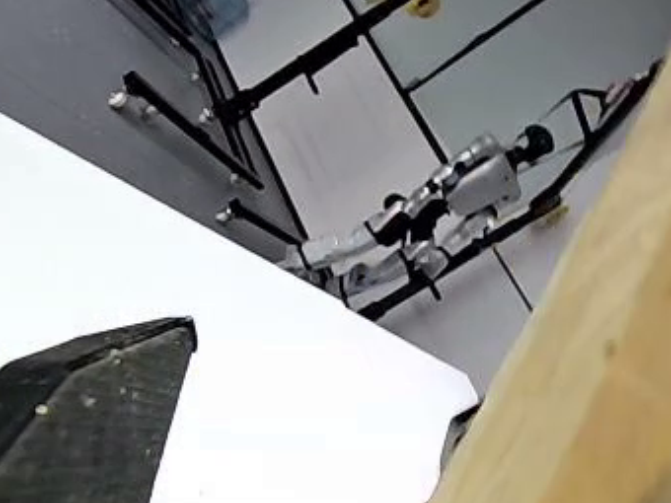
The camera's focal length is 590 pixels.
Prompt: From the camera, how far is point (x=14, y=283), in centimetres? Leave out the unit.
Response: 37.9

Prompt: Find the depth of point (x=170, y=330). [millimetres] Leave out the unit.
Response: 94

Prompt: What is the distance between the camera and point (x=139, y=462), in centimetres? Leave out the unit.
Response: 8.3

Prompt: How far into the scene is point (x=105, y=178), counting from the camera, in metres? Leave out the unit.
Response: 0.532

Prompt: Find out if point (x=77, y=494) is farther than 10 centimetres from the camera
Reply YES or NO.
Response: NO

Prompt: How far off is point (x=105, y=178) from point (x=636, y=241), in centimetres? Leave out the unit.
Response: 52.4

